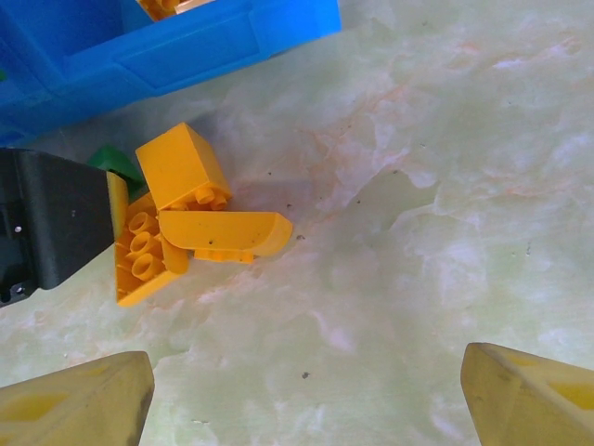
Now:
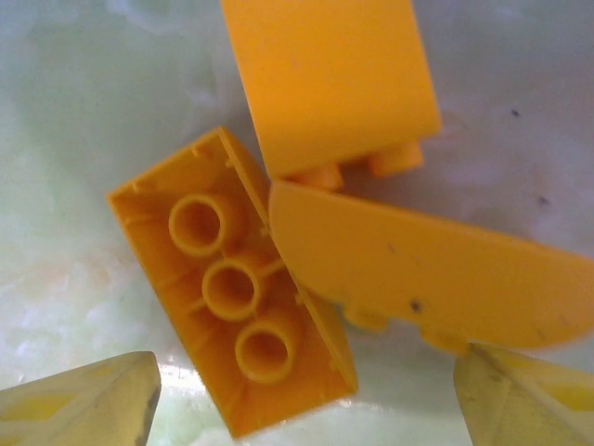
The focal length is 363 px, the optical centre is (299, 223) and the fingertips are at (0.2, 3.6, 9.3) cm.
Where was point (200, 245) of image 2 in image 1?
[135, 229]
